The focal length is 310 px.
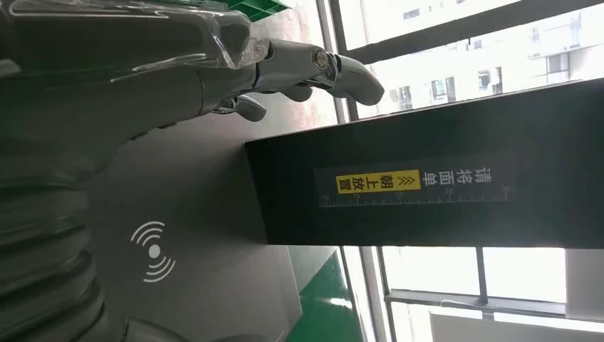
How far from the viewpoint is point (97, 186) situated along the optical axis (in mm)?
236
